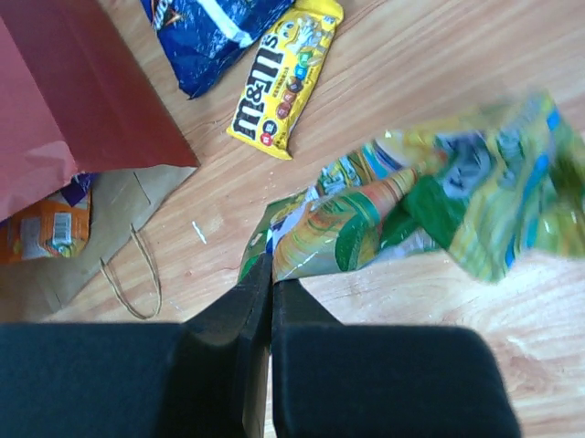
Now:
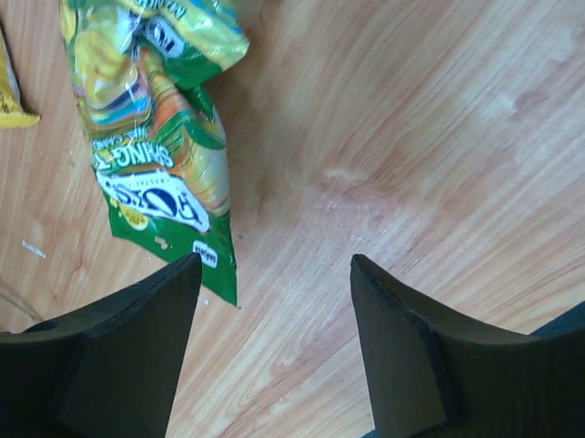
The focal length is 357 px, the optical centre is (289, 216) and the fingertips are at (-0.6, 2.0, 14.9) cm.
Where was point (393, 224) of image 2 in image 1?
[538, 399]
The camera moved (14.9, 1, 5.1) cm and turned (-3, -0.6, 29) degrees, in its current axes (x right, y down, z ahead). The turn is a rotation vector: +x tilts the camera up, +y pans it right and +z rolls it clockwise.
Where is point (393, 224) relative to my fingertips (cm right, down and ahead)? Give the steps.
In image 1: (538, 399)
Lens distortion: small
With the camera's turn undone = (538, 399) rotated by (3, 0.6, -29) degrees = (592, 236)
Disparity in x = 592 − 393 = 199 px
Pixels from centre = 592 − 289 = 303 px
Depth = (focal length × move right − pixels from centre × move ahead) / disparity = (357 × 14.9 − 303 × 5.1) / 199 = (5319.3 − 1545.3) / 199 = 3774 / 199 = 19.0 cm
Right of the camera = (x − centre x) × depth / focal length = (393 − 289) × 19.0 / 357 = 5.5 cm
Down from the camera = (y − centre y) × depth / focal length = (224 − 216) × 19.0 / 357 = 0.4 cm
From the fingertips = (right, down, depth) − fingertips = (5.5, 0.4, 19.0) − (-0.6, 2.0, 14.9) = (6.1, -1.6, 4.1) cm
Would the fingertips close on that exact spot? no
